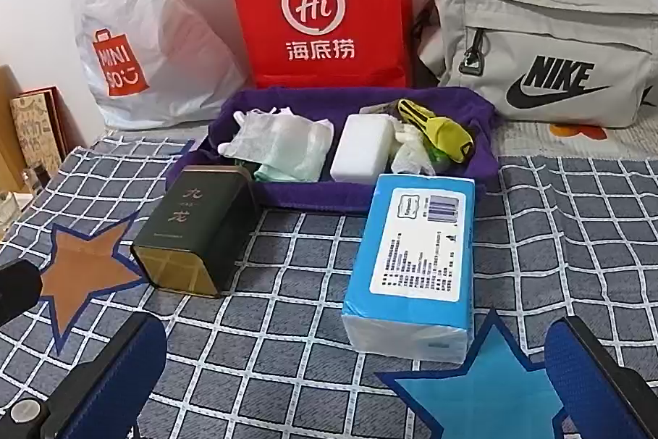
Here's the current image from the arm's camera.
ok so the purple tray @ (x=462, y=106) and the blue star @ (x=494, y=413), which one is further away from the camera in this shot the purple tray
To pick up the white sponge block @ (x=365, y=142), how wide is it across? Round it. 2 inches
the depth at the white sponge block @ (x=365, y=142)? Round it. 19 inches
